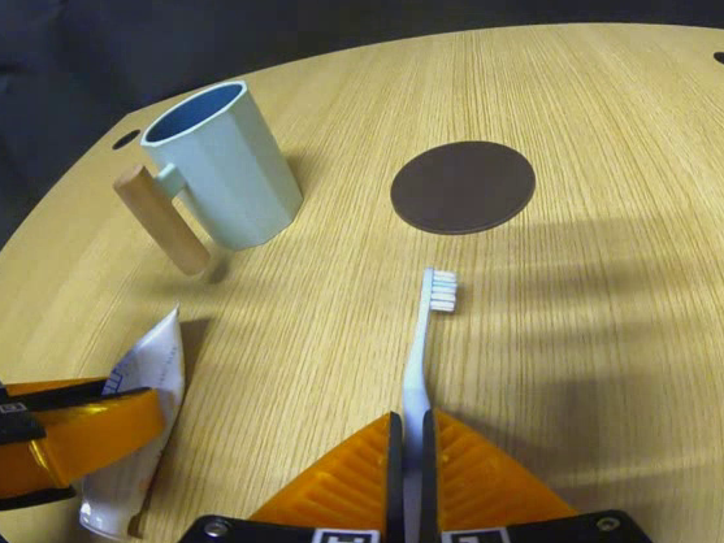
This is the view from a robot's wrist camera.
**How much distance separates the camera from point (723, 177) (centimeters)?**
roughly 17.9 cm

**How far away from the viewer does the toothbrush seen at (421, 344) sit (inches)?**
roughly 6.9 in

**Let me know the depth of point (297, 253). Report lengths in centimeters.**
roughly 24.5 cm

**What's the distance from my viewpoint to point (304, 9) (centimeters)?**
roughly 46.0 cm

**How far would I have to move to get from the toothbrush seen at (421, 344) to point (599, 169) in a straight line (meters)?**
roughly 0.164 m

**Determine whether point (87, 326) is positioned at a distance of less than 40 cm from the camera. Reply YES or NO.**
YES

